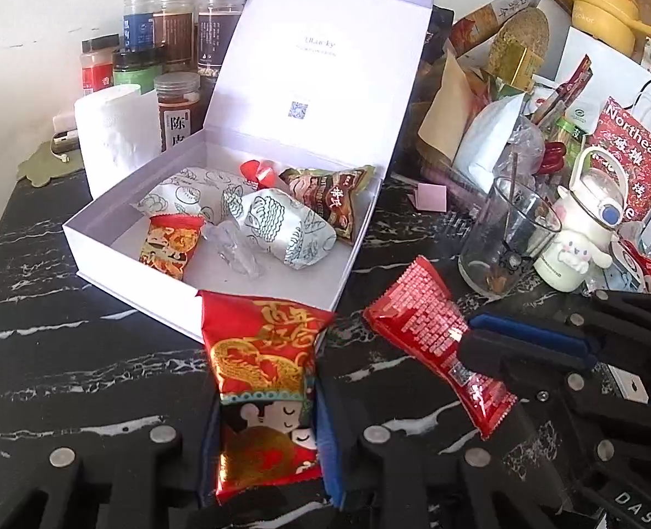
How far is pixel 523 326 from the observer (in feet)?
0.369

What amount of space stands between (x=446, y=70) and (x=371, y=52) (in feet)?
0.627

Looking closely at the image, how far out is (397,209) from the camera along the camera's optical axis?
43.0cm

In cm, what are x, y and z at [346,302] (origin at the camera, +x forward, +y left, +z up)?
(29.8, -1.9, -3.3)

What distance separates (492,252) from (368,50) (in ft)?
0.824

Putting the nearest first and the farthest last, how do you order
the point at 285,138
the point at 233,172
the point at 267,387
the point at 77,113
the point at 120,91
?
the point at 267,387 → the point at 77,113 → the point at 120,91 → the point at 285,138 → the point at 233,172

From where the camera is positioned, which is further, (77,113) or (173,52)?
(173,52)

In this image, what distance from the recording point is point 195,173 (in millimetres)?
321

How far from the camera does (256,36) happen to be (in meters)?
0.338

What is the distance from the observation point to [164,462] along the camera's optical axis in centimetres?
6.2

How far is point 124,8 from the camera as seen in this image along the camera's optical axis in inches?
12.51

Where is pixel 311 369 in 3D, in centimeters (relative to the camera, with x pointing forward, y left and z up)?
(10.4, 0.4, -3.3)

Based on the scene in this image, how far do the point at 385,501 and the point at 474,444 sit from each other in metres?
0.221

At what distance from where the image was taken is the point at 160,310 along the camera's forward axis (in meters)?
0.231

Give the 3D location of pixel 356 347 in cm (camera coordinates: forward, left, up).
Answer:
(26.7, -2.6, -6.6)

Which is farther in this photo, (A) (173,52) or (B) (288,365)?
(A) (173,52)

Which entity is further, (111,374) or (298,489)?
(111,374)

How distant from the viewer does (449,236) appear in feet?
1.356

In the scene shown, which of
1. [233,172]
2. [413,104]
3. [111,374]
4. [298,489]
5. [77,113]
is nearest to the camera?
[298,489]

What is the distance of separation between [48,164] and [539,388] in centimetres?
58.2

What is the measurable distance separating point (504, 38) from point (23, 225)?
855mm

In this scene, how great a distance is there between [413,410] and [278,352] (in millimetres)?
181

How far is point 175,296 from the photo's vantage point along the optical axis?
211 mm
